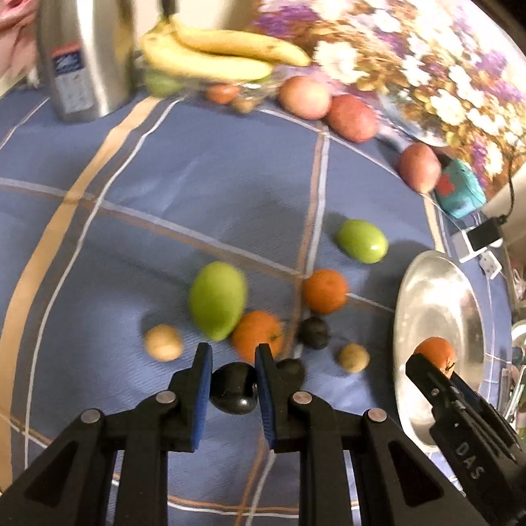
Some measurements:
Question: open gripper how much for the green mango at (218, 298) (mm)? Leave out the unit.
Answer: 39

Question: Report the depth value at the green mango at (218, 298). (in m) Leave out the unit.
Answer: 0.158

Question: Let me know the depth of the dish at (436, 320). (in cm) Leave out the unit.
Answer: 22.7

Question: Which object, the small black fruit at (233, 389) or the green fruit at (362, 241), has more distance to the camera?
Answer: green fruit

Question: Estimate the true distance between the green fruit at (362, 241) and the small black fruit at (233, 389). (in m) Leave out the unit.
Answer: 0.174

